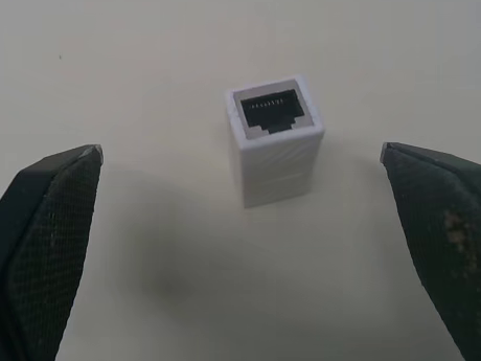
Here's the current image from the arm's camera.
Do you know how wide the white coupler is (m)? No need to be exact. 0.02 metres.
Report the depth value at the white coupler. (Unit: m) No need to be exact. 0.10 metres.
